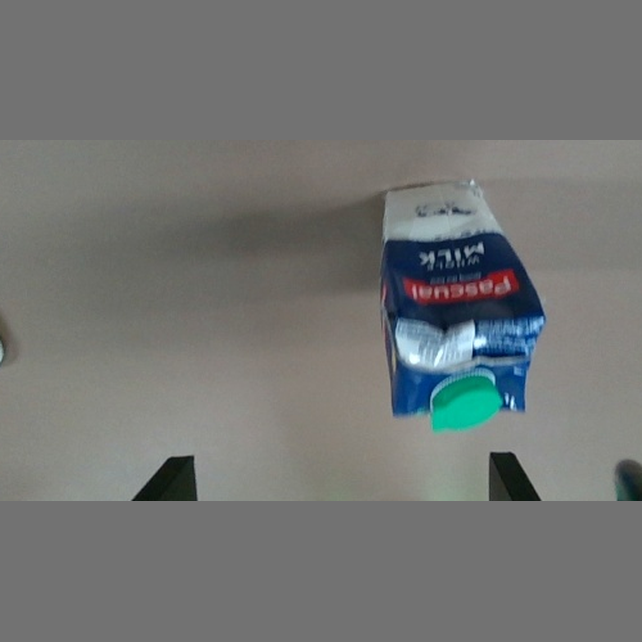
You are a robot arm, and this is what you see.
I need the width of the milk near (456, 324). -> That'd be about 7.3 centimeters.
